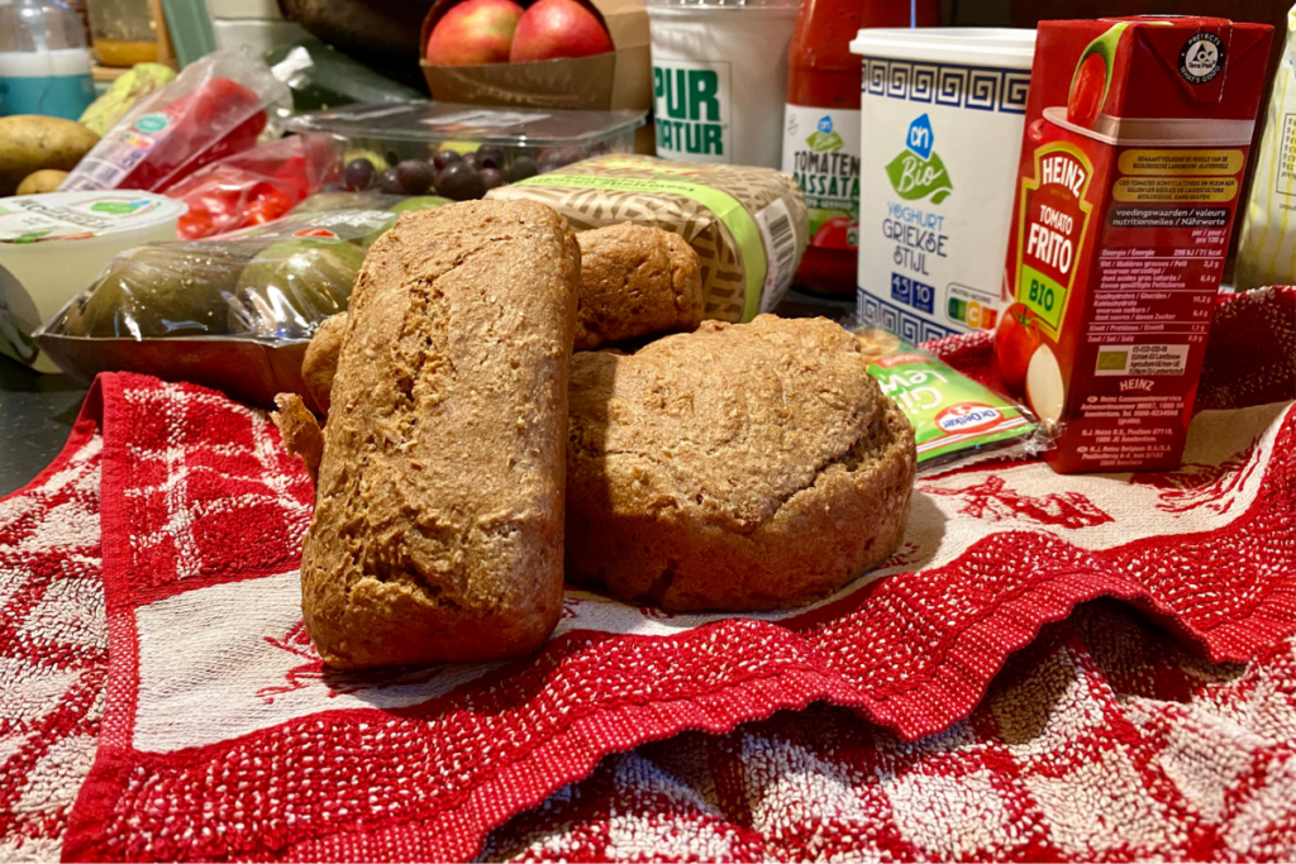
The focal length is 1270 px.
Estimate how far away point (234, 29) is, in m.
0.94
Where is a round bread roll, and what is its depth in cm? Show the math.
Pixel: (733, 468)
Endpoints: (567, 488), (911, 447)
Size in pixels = √((911 − 567)² + (488 − 447)²) = 346 px
Actual size ≈ 10.2 cm
Distance from the camera = focal length × actual size ÷ size in pixels = 1270 × 10.2 ÷ 346 = 37.4 cm
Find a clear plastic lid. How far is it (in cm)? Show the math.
Pixel: (472, 124)
Endpoints: (287, 122), (641, 124)
Size in pixels = √((641 − 287)² + (124 − 122)²) = 354 px
Actual size ≈ 20.0 cm
Distance from the camera = focal length × actual size ÷ size in pixels = 1270 × 20.0 ÷ 354 = 71.8 cm
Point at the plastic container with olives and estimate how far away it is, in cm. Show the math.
Pixel: (462, 144)
Endpoints: (290, 128), (633, 139)
Size in pixels = √((633 − 290)² + (139 − 128)²) = 343 px
Actual size ≈ 18.8 cm
Distance from the camera = focal length × actual size ÷ size in pixels = 1270 × 18.8 ÷ 343 = 69.6 cm
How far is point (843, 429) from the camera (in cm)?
38.1
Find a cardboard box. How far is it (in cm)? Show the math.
Pixel: (1124, 227)
Endpoints: (1085, 468), (1158, 17)
Size in pixels = √((1158 − 1085)² + (468 − 17)²) = 457 px
Actual size ≈ 15.5 cm
Distance from the camera = focal length × actual size ÷ size in pixels = 1270 × 15.5 ÷ 457 = 43.1 cm
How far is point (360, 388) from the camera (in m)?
0.35
